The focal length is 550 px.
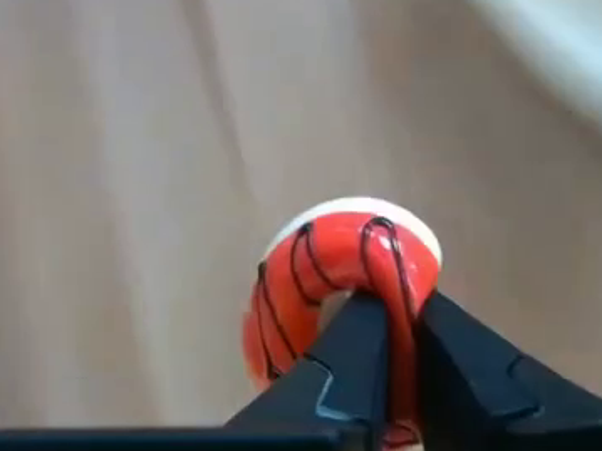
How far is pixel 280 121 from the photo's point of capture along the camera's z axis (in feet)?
0.490

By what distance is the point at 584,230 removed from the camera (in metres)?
0.115

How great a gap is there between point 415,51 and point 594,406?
0.100m

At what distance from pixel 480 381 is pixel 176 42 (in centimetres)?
13.8

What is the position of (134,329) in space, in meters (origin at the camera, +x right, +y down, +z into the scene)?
(-0.048, 0.031, 0.166)

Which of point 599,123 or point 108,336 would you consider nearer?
point 599,123

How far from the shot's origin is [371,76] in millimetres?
139

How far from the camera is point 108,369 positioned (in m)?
0.170

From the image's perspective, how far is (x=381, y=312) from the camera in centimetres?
9.0

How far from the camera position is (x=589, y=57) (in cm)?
9.6

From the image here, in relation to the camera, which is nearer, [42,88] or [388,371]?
[388,371]

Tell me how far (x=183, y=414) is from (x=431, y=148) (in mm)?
100

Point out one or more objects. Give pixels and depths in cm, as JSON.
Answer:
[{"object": "orange donut", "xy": [341, 284], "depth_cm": 9.7}]

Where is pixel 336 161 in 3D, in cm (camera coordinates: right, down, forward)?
(1.0, -1.7, 14.2)

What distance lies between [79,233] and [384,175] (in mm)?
100

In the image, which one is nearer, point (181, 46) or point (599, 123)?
point (599, 123)

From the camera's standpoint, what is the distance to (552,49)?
0.318ft

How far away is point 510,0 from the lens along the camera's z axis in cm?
10.2
